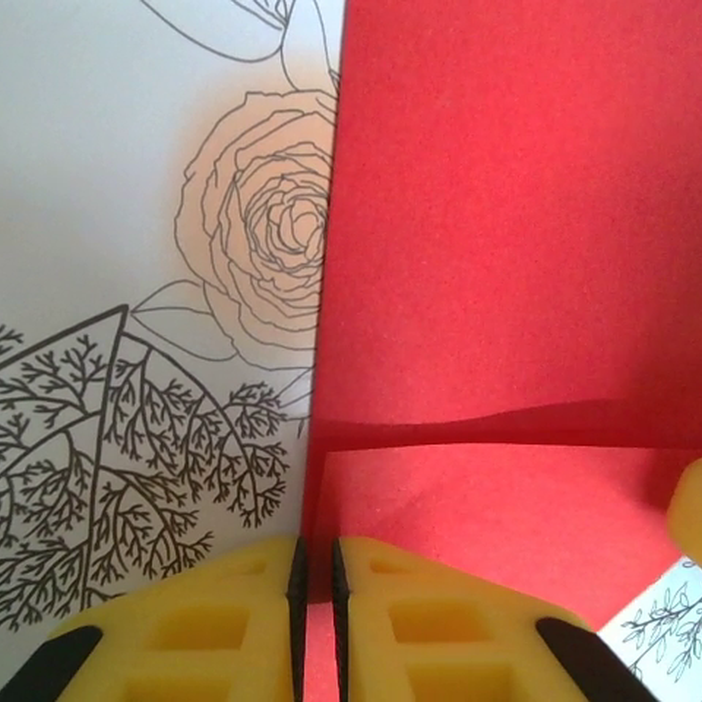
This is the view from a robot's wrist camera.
Relative to the gripper, the red sheet seen at (x=524, y=220) is on the right.
Counting only the direction the gripper points, the red sheet seen at (x=524, y=220) is ahead of the jaw tips by 0.032 m.
Judging by the wrist camera, the tool tip reaches alignment with the red sheet seen at (x=524, y=220) by moving up.
